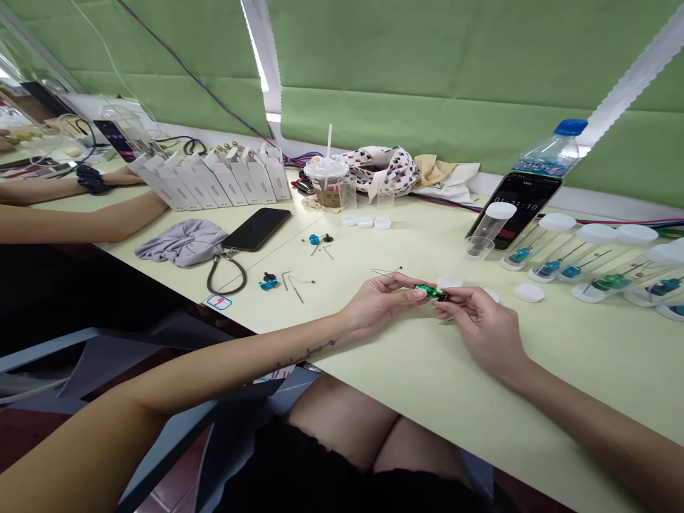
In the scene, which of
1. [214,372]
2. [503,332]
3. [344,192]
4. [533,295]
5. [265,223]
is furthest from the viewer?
[265,223]

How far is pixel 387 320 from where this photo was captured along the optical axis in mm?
299

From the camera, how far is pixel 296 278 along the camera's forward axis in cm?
38.2

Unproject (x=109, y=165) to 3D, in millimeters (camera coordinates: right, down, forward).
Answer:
(-803, -416, 845)

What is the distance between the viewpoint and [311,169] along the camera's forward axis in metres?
0.465

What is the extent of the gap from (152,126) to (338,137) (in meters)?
0.914

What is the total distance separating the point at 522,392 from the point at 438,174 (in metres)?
0.501

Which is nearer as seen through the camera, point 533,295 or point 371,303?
point 371,303

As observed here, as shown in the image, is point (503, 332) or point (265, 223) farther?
point (265, 223)

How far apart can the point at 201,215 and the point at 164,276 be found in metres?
0.232

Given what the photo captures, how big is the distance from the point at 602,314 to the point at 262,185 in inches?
26.30

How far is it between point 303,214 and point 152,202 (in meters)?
0.349

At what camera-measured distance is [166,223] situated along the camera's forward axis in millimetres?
551

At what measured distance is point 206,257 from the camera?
0.429 meters

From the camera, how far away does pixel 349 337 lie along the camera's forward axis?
0.271 metres

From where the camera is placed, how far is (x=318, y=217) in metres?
0.512

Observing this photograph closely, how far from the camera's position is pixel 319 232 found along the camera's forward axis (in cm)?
47.0

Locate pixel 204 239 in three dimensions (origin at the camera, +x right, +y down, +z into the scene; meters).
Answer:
(-0.262, -0.042, 0.455)

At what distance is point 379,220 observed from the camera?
468 millimetres

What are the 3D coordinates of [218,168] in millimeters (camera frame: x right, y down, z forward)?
(-252, -240, 487)

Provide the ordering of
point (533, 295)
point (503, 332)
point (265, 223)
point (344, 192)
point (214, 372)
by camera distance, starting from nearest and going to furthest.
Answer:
1. point (503, 332)
2. point (214, 372)
3. point (533, 295)
4. point (344, 192)
5. point (265, 223)

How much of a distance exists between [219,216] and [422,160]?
0.499 meters

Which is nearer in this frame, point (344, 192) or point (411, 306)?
point (411, 306)
